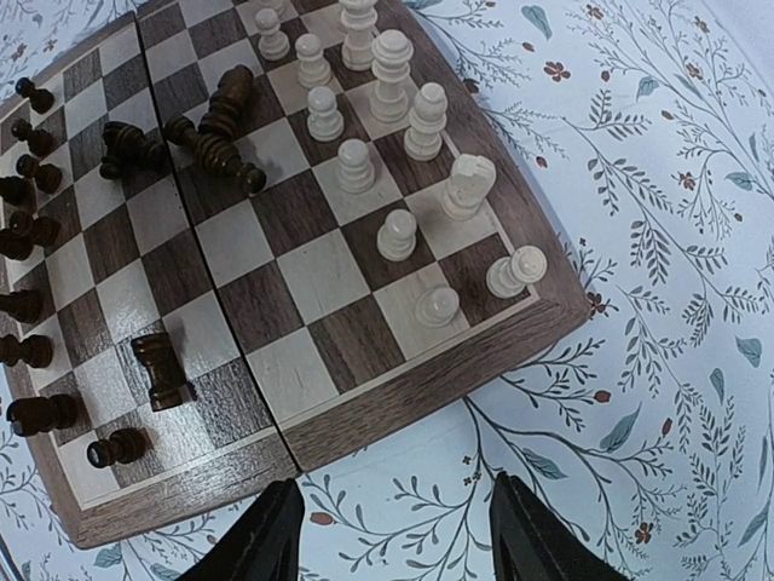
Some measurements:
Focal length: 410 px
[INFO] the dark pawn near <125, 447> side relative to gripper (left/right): left
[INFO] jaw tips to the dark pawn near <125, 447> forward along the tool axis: 4 cm
